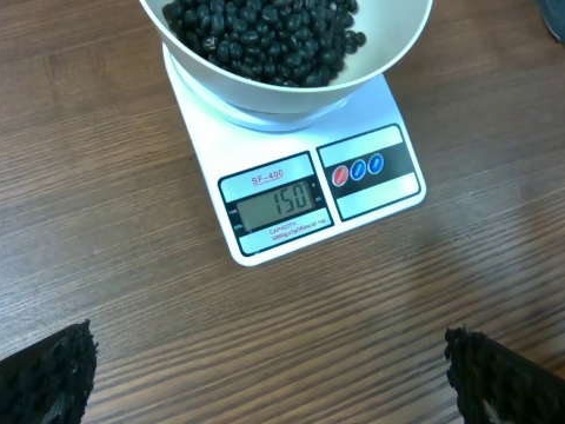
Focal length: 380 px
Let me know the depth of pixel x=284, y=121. 0.250 m
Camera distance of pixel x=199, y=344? 0.253 m
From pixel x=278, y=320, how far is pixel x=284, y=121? 0.135 m
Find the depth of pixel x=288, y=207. 0.262 m
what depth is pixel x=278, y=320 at 0.264 m
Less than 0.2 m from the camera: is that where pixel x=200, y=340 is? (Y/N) N
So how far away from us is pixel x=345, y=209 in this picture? 0.270 m
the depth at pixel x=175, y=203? 0.268 m
